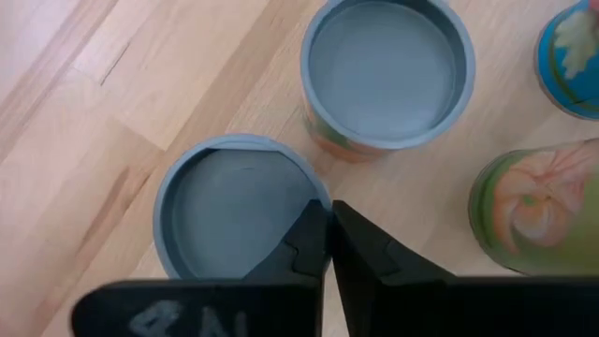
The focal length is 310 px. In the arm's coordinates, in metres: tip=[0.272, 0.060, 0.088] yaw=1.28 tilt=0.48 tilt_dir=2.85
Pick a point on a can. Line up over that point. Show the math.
Can: at (533, 210)
Going straight down, the gripper lands at: (312, 213)
Error right in the picture ≈ 0.086 m
Error up in the picture ≈ 0.004 m
Picture right, in the arm's axes = (cos(yaw), sin(yaw)) = (cos(1.28), sin(1.28)) = (0.287, 0.958)
Picture up, in the arm's axes = (-sin(yaw), cos(yaw)) = (-0.958, 0.287)
Move = error right * picture right + error up * picture up = 0.086 * (0.287, 0.958) + 0.004 * (-0.958, 0.287) = (0.021, 0.084) m
New position = tip + move = (0.272, 0.060) + (0.021, 0.084) = (0.293, 0.144) m
Length of the move = sqrt(0.021^2 + 0.084^2) = 0.087 m
Lined up before moving (within 0.02 m)? 0.087 >= 0.02, so no
